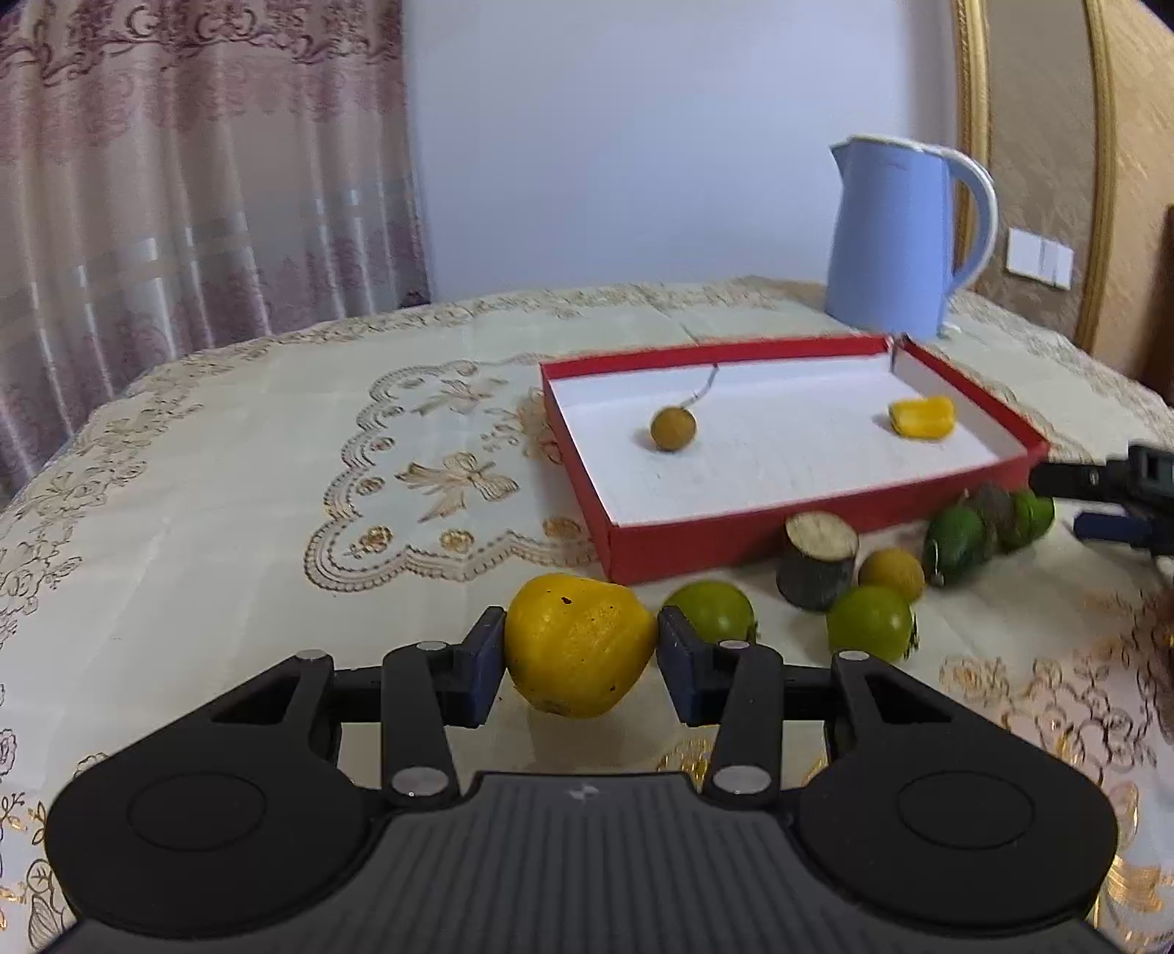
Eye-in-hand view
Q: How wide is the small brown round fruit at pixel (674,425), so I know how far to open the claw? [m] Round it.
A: To grasp the small brown round fruit at pixel (674,425), the gripper must open about 0.03 m.
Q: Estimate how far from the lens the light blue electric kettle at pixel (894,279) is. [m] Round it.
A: The camera sees the light blue electric kettle at pixel (894,279) at a depth of 0.51 m.
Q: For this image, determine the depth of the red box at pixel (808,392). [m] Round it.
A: The red box at pixel (808,392) is at a depth of 0.40 m.
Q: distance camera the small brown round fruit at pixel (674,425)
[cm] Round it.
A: Looking through the camera, the small brown round fruit at pixel (674,425) is about 32 cm away.
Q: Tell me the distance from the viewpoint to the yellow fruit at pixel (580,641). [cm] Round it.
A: From the viewpoint of this photo, the yellow fruit at pixel (580,641) is 13 cm away.
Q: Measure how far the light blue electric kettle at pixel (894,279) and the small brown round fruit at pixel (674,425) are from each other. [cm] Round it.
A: A straight line from the light blue electric kettle at pixel (894,279) to the small brown round fruit at pixel (674,425) would be 40 cm long.
